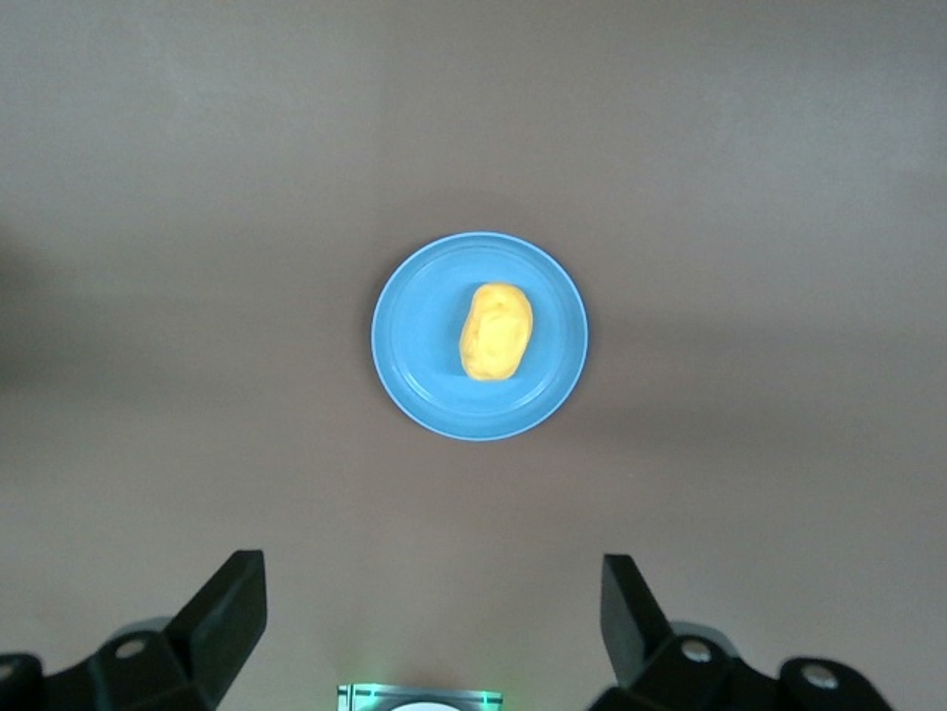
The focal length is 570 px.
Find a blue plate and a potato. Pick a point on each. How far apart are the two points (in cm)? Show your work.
Blue plate: at (422, 307), depth ≈ 52.9 cm
Potato: at (497, 329), depth ≈ 48.7 cm
Gap across the image ≈ 7.2 cm
Depth gap = 52.9 − 48.7 = 4.2 cm
Total distance = √(gap across the image² + depth gap²) = √(7.2² + 4.2²) = 8.3 cm
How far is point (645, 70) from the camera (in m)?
0.480
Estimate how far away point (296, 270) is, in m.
0.525
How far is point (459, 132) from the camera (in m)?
0.492
